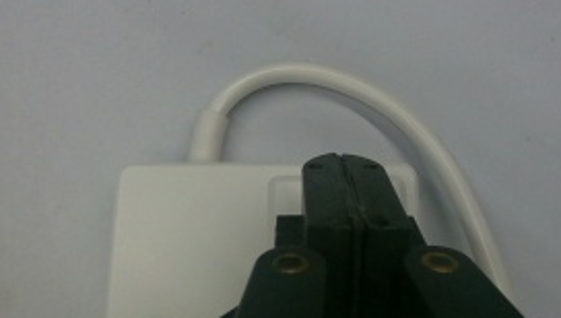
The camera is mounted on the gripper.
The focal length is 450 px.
The depth of the surface at (95, 100) is 15.8 cm.
The z-distance from the camera to the surface at (194, 288) is 11.7 cm.
As the crow flies, the surface at (335, 137) to the surface at (427, 298) is 9.6 cm.
Of the surface at (21, 96) and the surface at (427, 298), the one farther from the camera is the surface at (21, 96).
